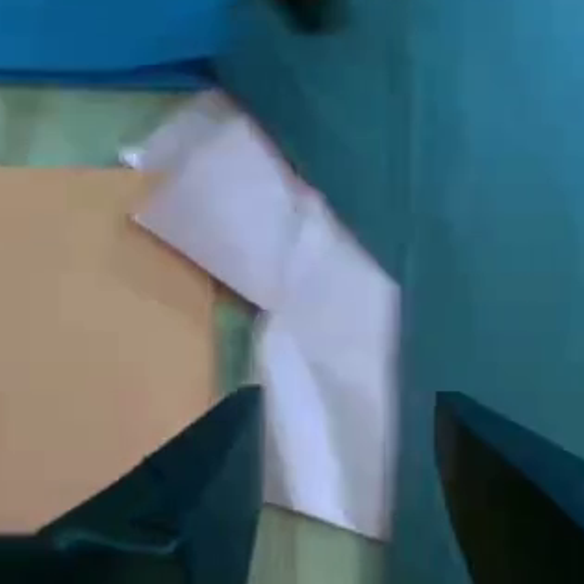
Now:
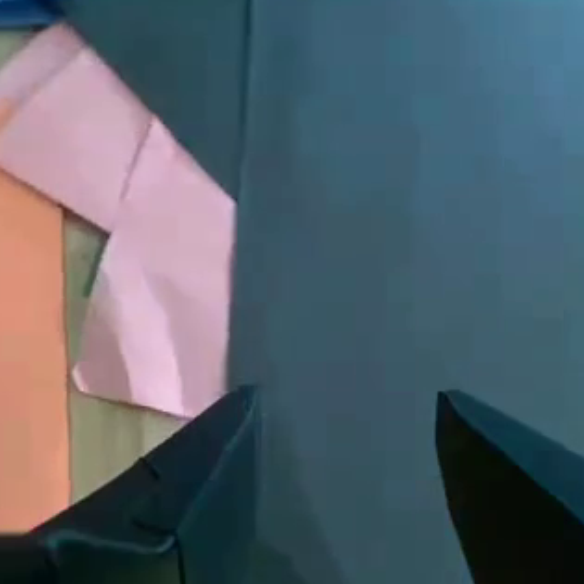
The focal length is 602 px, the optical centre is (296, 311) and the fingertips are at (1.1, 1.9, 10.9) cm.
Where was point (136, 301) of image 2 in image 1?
[292, 386]
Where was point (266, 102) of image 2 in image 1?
[427, 182]
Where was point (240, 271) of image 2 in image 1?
[404, 362]
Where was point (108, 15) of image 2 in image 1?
[264, 83]
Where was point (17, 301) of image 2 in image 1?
[164, 376]
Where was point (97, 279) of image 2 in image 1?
[250, 358]
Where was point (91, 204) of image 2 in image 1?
[245, 278]
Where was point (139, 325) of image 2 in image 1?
[296, 414]
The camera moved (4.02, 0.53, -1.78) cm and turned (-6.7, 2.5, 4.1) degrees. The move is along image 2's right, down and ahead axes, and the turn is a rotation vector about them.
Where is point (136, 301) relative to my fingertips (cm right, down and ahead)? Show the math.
Match in image 1: (292, 386)
Lens distortion: small
With the camera's turn undone = (292, 386) rotated by (6.7, -2.5, -4.1) degrees = (269, 316)
Disparity in x = 269 − 136 = 133 px
Pixels from centre = 269 − 296 = -27 px
Depth = (focal length × move right − pixels from centre × move ahead) / disparity = (602 × 4.02 − (-27) × (-1.78)) / 133 = (2420.04 − 48.06) / 133 = 2371.98 / 133 = 17.8 cm
Right of the camera = (x − centre x) × depth / focal length = (136 − 296) × 17.8 / 602 = -4.7 cm
Down from the camera = (y − centre y) × depth / focal length = (301 − 311) × 17.8 / 602 = -0.3 cm
From the fingertips = (right, down, depth) − fingertips = (-4.7, -0.3, 17.8) − (1.1, 1.9, 10.9) = (-5.8, -2.2, 6.9) cm
Between the fingers? no
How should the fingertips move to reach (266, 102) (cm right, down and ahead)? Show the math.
Match in image 1: (427, 182)
Lens distortion: small
With the camera's turn undone = (427, 182) rotated by (6.7, -2.5, -4.1) degrees = (391, 99)
Disparity in x = 391 − 266 = 125 px
Pixels from centre = 391 − 296 = 95 px
Depth = (focal length × move right − pixels from centre × move ahead) / disparity = (602 × 4.02 − 95 × (-1.78)) / 125 = (2420.04 − (-169.1)) / 125 = 2589.14 / 125 = 20.7 cm
Right of the camera = (x − centre x) × depth / focal length = (266 − 296) × 20.7 / 602 = -1.0 cm
Down from the camera = (y − centre y) × depth / focal length = (102 − 311) × 20.7 / 602 = -7.2 cm
From the fingertips = (right, down, depth) − fingertips = (-1.0, -7.2, 20.7) − (1.1, 1.9, 10.9) = (-2.1, -9.1, 9.8) cm
Between the fingers? no
